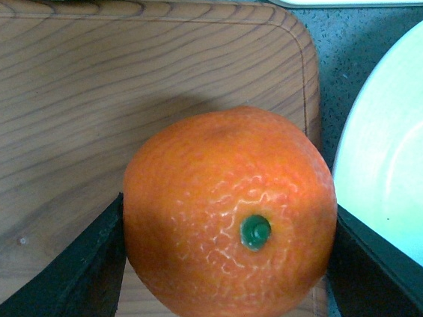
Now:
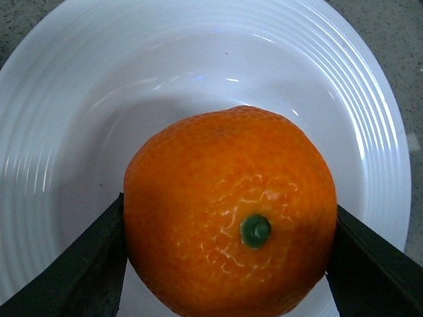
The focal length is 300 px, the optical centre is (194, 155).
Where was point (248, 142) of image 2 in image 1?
moved
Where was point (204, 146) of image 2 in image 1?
moved
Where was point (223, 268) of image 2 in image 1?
moved
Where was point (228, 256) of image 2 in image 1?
moved
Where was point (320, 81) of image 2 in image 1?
out of view
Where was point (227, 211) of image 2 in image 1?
moved
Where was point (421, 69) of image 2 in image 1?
out of view
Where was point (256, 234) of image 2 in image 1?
moved
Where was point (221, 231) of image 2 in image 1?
moved
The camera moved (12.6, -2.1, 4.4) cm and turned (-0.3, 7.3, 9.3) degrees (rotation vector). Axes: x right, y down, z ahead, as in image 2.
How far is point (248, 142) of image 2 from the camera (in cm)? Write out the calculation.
In image 1: it moved, so can't triangulate
Estimated depth ≈ 8.0 cm
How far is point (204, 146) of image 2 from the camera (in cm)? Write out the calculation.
In image 1: it moved, so can't triangulate
Estimated depth ≈ 8.0 cm
